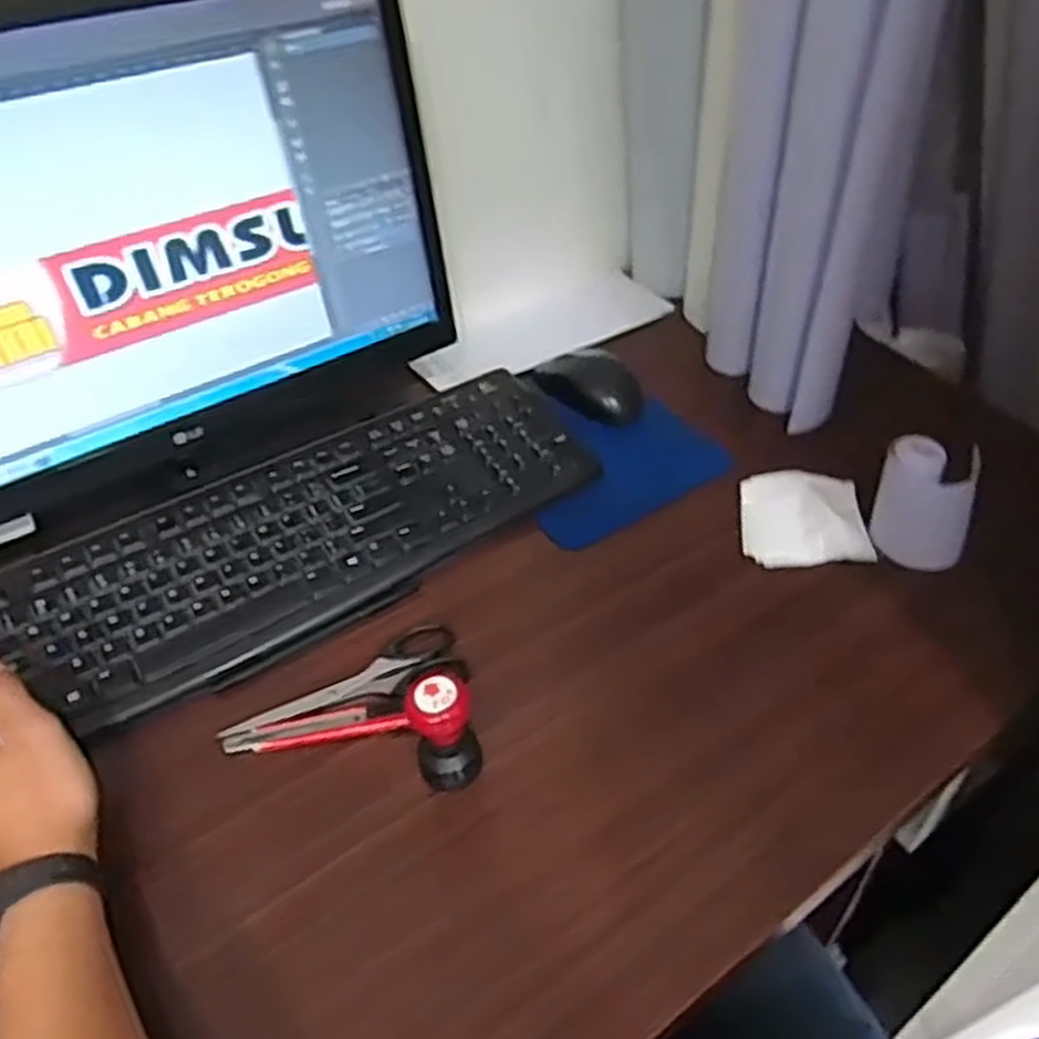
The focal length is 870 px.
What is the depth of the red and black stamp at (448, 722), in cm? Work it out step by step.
Edges: (430, 671), (456, 790)
Actual span ≈ 7.0 cm
Span in pixels = √((456 − 430)² + (790 − 671)²) = 122 px
Depth = focal length × actual span ÷ span in pixels = 870 × 7.0 ÷ 122 = 49.9 cm
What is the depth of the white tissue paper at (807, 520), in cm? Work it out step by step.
Edges: (739, 521), (864, 521)
Actual span ≈ 9.7 cm
Span in pixels = 864 − 739 = 125 px
Depth = focal length × actual span ÷ span in pixels = 870 × 9.7 ÷ 125 = 67.5 cm
